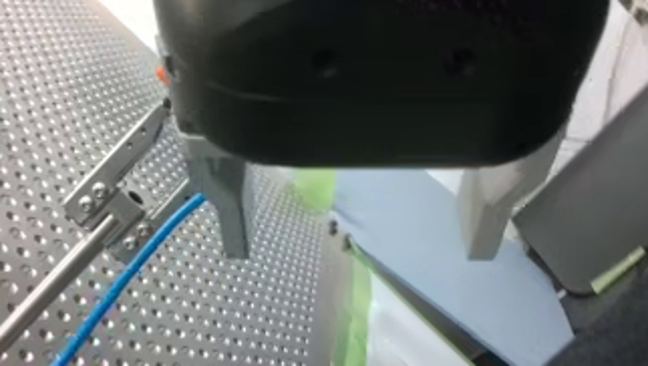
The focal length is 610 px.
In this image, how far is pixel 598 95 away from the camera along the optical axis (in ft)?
4.846

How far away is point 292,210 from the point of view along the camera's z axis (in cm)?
76.7

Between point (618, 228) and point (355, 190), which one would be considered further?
point (618, 228)

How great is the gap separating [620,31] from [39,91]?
1330mm

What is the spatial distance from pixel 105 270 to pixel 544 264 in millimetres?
1203

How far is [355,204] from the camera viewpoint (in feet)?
3.266

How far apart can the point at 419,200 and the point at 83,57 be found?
74.7 cm

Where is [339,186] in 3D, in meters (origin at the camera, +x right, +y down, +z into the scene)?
(0.025, 0.005, 1.007)

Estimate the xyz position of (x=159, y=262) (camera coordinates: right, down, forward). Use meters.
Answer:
(-0.117, 0.057, 0.434)

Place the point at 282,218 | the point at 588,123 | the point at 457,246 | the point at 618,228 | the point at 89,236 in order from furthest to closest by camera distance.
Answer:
1. the point at 588,123
2. the point at 618,228
3. the point at 457,246
4. the point at 282,218
5. the point at 89,236

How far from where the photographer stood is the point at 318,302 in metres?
0.602

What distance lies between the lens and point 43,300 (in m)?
0.216

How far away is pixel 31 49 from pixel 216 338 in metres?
0.316

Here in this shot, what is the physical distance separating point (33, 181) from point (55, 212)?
0.086 feet

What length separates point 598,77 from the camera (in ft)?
4.816

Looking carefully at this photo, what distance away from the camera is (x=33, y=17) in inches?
23.60

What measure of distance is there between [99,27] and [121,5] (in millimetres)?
230

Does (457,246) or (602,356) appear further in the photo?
(457,246)

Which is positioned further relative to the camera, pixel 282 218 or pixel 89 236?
pixel 282 218

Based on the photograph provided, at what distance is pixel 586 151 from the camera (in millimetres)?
1464

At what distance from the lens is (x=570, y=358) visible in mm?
801

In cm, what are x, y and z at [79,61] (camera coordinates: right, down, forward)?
(-24.1, -12.0, 60.6)

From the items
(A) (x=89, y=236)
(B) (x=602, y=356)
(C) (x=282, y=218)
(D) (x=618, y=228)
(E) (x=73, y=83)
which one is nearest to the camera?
(A) (x=89, y=236)
